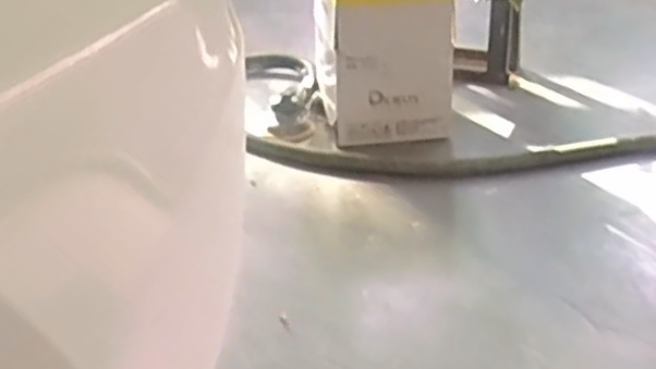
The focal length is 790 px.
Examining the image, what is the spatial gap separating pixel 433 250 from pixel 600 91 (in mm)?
875

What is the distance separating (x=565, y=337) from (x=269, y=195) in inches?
26.66

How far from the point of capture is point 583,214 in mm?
1460

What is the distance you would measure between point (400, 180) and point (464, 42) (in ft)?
2.291

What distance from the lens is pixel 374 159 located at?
5.559ft

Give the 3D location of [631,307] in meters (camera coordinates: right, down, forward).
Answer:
(0.474, 0.192, 1.226)

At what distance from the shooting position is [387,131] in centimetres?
181.5

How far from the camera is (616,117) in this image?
1.944m

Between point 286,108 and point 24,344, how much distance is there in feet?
3.960

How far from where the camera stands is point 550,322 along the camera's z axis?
3.903 ft

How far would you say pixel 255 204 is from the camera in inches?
62.03

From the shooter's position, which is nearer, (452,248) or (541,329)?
(541,329)

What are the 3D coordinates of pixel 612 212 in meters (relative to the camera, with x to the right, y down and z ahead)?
(0.541, 0.054, 1.483)

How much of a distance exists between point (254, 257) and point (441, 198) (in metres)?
0.401

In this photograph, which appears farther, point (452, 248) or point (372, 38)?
point (372, 38)

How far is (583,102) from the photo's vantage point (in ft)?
6.578

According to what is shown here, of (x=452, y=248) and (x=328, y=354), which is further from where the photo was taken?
(x=452, y=248)

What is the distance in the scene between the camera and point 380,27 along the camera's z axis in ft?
5.584

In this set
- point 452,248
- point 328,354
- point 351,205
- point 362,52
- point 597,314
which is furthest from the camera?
point 362,52

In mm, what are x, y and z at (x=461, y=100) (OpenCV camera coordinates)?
(342, -215, 2008)

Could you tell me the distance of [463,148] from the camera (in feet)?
5.707

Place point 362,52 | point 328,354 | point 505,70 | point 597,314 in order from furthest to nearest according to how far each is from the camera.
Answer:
point 505,70, point 362,52, point 597,314, point 328,354

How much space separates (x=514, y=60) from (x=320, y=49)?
1.881 feet
